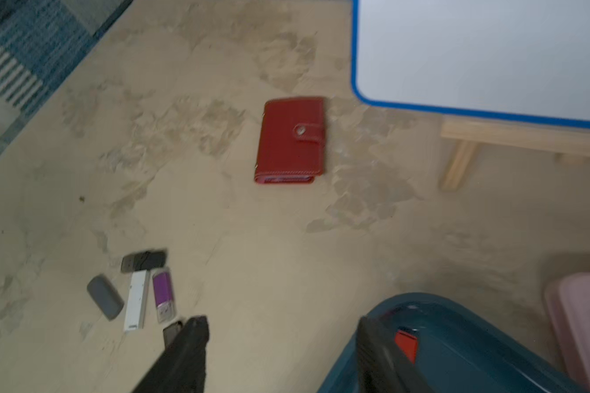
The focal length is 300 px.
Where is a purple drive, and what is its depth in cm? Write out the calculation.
Location: (164, 301)
Edge pixels: (159, 268), (167, 320)
Apparent span = sqrt((167 - 159)^2 + (320 - 268)^2) = 53 px
True span ≈ 5.5 cm
Depth = focal length * true span / apparent span = 300 * 5.5 / 53 = 31.1 cm
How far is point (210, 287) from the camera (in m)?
0.316
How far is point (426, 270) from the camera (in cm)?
27.0
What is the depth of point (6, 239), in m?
0.427
